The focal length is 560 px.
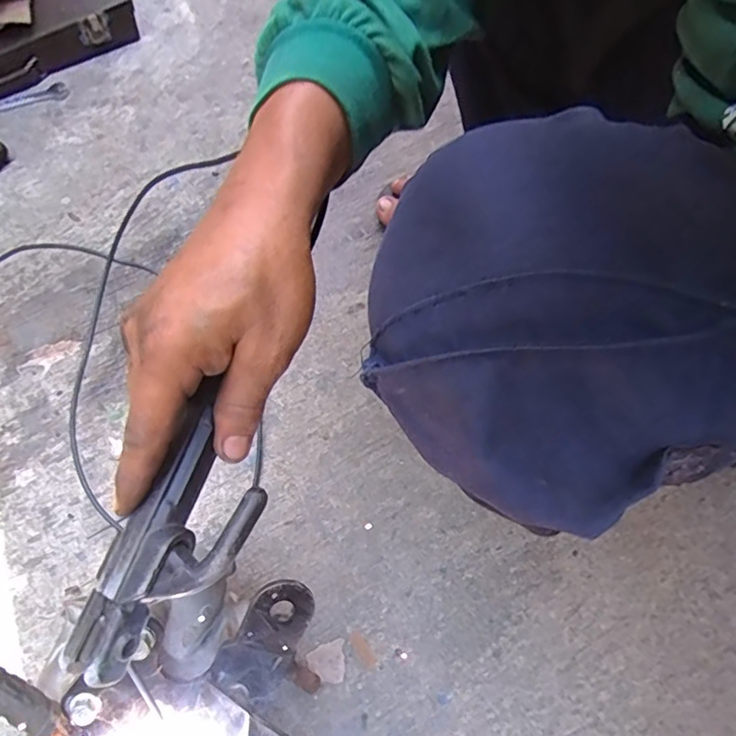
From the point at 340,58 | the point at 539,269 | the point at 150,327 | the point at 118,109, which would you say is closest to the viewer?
the point at 539,269

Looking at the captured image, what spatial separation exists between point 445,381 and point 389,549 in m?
0.35

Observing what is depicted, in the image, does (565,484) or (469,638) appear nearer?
(565,484)

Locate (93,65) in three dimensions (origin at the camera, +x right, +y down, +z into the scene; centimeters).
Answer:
(-39.5, -42.6, 82.0)

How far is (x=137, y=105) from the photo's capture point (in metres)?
0.78

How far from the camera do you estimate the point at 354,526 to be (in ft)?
1.68

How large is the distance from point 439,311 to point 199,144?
64.7 cm

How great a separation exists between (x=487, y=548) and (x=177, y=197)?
0.54 meters

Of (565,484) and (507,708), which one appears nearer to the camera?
(565,484)

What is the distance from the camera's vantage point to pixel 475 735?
0.44 meters

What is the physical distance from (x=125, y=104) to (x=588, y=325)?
79.3 centimetres

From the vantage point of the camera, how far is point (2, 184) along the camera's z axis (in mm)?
709

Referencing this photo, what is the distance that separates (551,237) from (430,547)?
38.0 centimetres

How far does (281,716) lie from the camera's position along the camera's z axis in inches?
16.93

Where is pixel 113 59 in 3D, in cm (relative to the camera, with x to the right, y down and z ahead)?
(-36.8, -43.6, 82.7)

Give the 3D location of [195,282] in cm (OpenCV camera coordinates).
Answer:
(-7.4, -3.5, 23.8)

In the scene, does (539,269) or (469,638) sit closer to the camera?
(539,269)

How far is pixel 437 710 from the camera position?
447mm

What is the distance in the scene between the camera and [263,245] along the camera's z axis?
245mm

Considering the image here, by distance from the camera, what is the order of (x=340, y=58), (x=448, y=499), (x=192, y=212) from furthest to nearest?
(x=192, y=212) > (x=448, y=499) > (x=340, y=58)

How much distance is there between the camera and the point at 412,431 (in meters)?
0.23

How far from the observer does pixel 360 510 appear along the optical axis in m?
0.52

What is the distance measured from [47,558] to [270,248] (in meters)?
0.41
